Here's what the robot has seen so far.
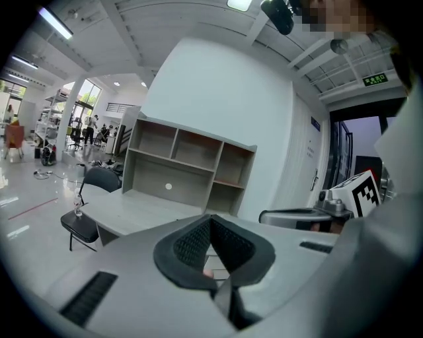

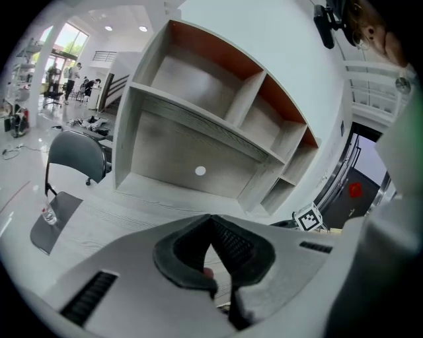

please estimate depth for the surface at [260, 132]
Approx. 440 mm.

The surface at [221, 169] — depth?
Approx. 488 mm.

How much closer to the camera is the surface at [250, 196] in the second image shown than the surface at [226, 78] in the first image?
203 mm.

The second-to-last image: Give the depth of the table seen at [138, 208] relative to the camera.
Approx. 516 mm.

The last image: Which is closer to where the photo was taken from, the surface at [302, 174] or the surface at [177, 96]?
The surface at [177, 96].

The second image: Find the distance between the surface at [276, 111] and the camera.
Approx. 399 mm.

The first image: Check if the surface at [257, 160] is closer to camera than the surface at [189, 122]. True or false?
False.

